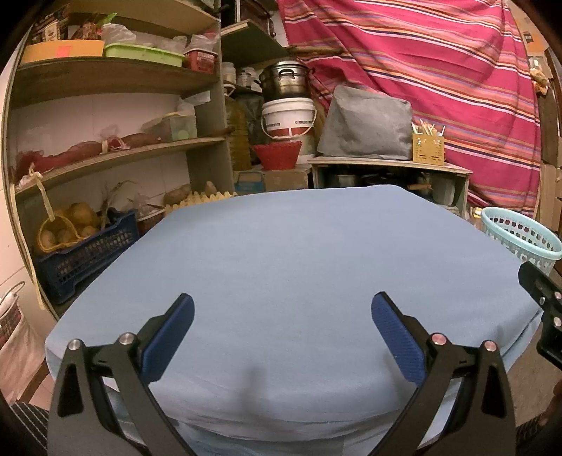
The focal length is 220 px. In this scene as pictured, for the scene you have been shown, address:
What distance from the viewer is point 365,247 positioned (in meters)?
0.300

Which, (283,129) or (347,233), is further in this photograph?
(283,129)

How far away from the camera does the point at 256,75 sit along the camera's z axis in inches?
44.19

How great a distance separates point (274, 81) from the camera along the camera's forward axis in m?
0.950

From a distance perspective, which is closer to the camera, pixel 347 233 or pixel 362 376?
pixel 362 376

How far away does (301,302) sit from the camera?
8.39 inches

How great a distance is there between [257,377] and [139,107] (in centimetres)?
100.1

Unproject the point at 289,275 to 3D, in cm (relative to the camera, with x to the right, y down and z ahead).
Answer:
(1.0, 5.4, 26.0)

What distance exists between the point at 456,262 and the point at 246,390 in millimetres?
294

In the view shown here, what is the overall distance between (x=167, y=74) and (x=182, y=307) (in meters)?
0.853

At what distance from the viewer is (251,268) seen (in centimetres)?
28.4

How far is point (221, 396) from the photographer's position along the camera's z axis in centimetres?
11.9

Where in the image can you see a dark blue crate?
(84, 253)

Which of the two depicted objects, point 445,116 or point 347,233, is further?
point 445,116

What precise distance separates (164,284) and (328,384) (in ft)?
0.786

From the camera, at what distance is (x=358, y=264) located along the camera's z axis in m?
0.263

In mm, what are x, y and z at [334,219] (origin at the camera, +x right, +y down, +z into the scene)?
(102, -22, 412)

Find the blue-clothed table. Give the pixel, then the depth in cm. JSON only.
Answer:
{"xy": [299, 253], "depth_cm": 30.8}

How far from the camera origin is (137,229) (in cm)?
53.0
